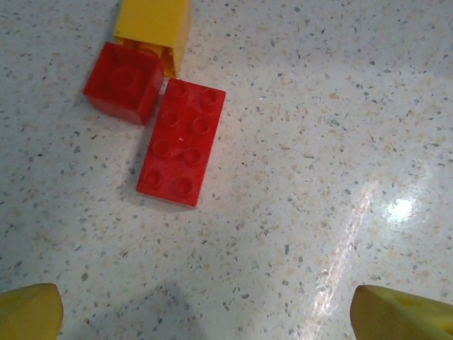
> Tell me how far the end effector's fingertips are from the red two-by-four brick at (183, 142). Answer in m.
0.087 meters.
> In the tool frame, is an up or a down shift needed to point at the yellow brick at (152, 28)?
Up.
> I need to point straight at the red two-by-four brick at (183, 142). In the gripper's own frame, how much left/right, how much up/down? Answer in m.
Left: 0.011 meters and up: 0.023 meters.
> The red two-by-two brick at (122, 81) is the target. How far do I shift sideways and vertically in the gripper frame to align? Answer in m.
Left: 0.043 meters and up: 0.050 meters.
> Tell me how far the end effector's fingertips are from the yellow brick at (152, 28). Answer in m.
0.132 meters.
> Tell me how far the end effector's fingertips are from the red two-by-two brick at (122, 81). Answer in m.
0.119 meters.
